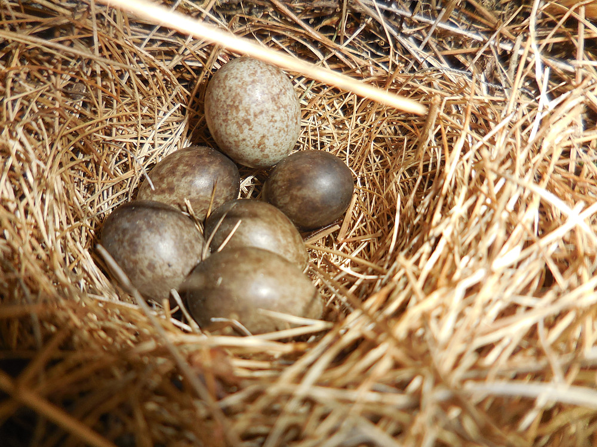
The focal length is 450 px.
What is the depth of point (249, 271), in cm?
6.4
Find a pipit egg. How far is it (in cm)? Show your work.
Pixel: (249, 289)
Edges: (180, 286), (319, 294)
Apparent span = √((319 − 180)² + (294 − 286)²) = 139 px
Physical span ≈ 2.0 cm
Distance = focal length × physical span / apparent span = 450 × 2.0 / 139 = 6.5 cm
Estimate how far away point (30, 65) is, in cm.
7.4
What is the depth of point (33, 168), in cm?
6.9
